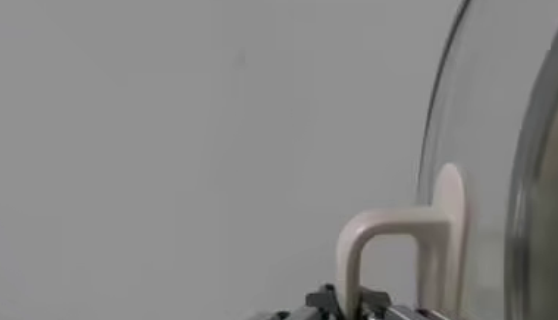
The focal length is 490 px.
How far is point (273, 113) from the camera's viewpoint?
514 mm

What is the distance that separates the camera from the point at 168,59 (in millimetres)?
537

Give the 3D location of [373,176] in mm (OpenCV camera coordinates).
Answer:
(99, 18, 495)

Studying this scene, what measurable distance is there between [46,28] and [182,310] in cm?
34.5

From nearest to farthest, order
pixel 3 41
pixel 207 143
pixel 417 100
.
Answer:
1. pixel 417 100
2. pixel 207 143
3. pixel 3 41

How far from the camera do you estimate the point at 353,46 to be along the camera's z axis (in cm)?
49.7

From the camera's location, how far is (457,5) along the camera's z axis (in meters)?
0.475

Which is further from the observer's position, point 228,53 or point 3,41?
point 3,41

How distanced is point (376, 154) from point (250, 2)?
0.676 ft

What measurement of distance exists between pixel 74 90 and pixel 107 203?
0.426 ft

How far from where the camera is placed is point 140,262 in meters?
0.541

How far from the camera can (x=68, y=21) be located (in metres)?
0.558

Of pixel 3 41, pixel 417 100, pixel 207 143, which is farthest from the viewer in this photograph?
pixel 3 41

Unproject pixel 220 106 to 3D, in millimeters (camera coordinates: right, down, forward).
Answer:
(-60, -56, 525)

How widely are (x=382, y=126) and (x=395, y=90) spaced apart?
39 mm

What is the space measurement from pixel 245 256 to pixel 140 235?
121 mm

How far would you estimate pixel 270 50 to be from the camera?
51.4 centimetres

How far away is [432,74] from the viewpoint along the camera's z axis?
48.3 centimetres

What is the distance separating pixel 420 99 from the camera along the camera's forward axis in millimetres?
486

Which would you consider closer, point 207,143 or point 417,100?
point 417,100

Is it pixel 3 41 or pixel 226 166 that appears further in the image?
pixel 3 41

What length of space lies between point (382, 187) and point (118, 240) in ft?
0.969

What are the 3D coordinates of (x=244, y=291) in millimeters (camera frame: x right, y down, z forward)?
(-36, 142, 519)
